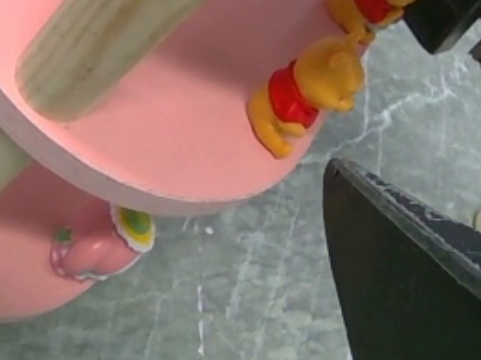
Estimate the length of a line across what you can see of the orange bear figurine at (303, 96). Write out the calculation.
Actual size: about 4.9 cm
Endpoints: (255, 132), (359, 56)
Size in the image = sqrt((359 - 255)^2 + (132 - 56)^2) = 129 px
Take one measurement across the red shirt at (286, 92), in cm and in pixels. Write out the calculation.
Actual size: about 2.3 cm
Endpoints: (276, 71), (303, 126)
Size in the image = sqrt((303 - 276)^2 + (126 - 71)^2) = 61 px
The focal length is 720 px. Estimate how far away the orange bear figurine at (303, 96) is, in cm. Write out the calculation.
Distance = focal length * actual size / size in the image = 720 * 4.9 / 129 = 27.3 cm
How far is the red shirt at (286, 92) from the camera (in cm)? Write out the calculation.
Distance = focal length * actual size / size in the image = 720 * 2.3 / 61 = 27.1 cm
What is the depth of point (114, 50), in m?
0.207
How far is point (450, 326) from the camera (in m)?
0.084
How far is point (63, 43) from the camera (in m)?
0.210
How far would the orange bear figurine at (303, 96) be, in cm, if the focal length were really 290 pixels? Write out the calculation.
Distance = focal length * actual size / size in the image = 290 * 4.9 / 129 = 11.0 cm
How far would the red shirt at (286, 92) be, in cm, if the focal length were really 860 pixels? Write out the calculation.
Distance = focal length * actual size / size in the image = 860 * 2.3 / 61 = 32.4 cm
